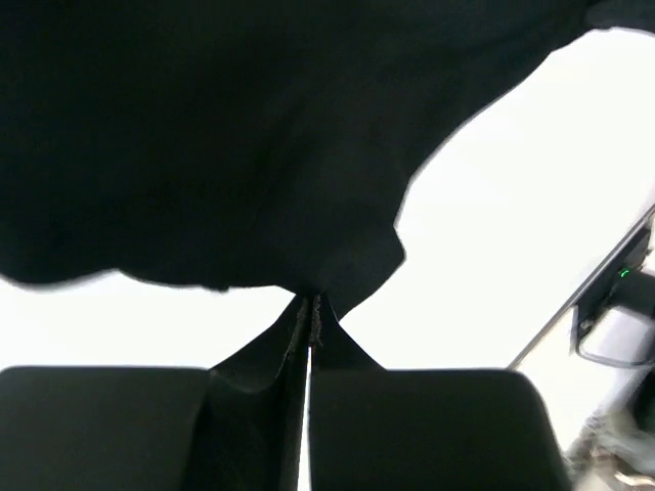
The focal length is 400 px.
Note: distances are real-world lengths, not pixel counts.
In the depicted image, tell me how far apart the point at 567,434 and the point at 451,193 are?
2.313 feet

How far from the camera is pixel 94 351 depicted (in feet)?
0.593

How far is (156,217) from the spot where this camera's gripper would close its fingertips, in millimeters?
79

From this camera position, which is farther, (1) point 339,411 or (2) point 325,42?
(2) point 325,42

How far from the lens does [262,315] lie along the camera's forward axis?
0.755 ft

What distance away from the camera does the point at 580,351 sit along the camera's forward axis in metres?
0.600

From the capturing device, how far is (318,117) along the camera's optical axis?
0.657ft

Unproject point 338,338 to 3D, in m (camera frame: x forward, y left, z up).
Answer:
(0.096, -0.003, -0.021)

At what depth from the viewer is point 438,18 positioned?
21.6 cm

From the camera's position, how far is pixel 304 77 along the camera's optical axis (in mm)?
189

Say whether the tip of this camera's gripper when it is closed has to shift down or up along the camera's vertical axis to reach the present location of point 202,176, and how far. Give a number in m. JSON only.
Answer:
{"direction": "up", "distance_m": 0.049}

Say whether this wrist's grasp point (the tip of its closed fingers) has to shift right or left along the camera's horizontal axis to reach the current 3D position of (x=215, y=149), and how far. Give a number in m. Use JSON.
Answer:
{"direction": "left", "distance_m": 0.044}

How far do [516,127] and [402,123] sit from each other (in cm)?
12.9

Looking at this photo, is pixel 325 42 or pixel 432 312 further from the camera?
pixel 432 312

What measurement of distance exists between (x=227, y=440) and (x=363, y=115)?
0.198 m

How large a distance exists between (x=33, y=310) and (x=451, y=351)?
32.7 centimetres

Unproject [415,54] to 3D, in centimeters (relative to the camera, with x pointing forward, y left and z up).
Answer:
(21.8, -4.8, 10.6)

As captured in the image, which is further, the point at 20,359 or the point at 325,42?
the point at 325,42

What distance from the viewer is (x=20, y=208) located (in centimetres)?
14.6

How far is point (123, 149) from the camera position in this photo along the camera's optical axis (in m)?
0.159

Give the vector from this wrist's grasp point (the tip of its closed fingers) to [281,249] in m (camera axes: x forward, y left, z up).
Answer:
(0.058, 0.017, 0.017)

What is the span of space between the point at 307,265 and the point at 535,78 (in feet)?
0.763

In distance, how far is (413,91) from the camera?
22.8 cm

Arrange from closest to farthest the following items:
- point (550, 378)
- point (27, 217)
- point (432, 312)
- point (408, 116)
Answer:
point (27, 217)
point (408, 116)
point (432, 312)
point (550, 378)

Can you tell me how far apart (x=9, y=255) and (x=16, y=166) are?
34 millimetres

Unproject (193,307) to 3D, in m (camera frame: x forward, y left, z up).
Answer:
(0.202, 0.067, -0.029)

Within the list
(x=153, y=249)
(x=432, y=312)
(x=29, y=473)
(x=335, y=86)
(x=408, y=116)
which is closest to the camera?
(x=29, y=473)
